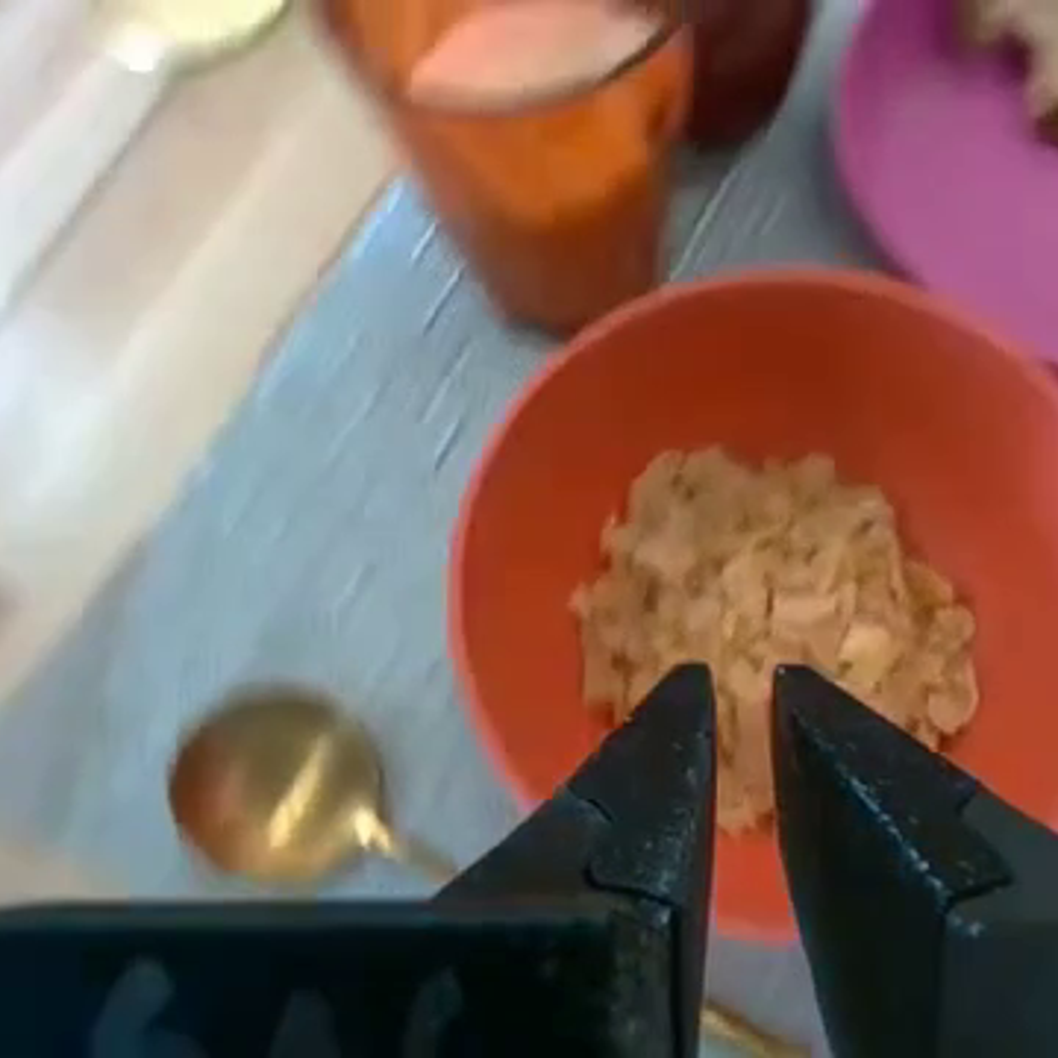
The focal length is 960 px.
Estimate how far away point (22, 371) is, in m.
0.31
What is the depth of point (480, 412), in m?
0.30
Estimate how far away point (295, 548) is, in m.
0.28
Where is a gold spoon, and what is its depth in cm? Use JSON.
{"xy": [277, 780], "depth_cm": 25.9}
